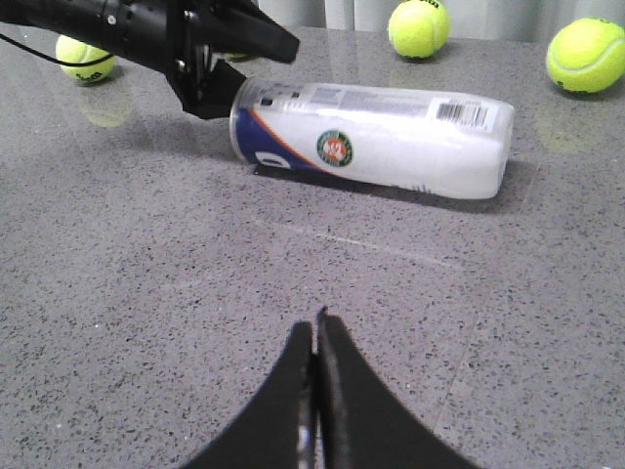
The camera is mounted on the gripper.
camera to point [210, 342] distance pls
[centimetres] Looks like 29.1 centimetres.
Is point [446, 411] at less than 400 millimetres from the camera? yes
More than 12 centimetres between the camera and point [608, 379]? yes
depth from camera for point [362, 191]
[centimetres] I'd estimate 38.6 centimetres.
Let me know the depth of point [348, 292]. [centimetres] I'd say 30.7 centimetres.
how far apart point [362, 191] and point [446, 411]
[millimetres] ~189 millimetres
